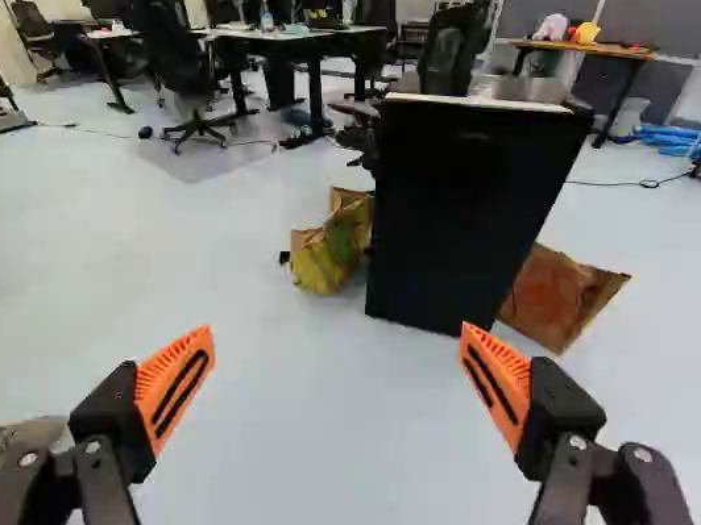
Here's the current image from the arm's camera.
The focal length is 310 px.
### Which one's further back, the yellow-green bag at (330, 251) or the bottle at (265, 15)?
The bottle

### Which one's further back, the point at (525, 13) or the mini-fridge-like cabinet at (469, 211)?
The point at (525, 13)

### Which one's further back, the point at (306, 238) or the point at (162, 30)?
The point at (162, 30)

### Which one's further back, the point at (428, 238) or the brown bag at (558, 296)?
The brown bag at (558, 296)

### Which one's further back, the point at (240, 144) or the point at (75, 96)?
The point at (75, 96)

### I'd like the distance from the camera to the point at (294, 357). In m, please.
1.10 meters

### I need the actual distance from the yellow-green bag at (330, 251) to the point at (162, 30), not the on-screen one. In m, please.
2.01 meters

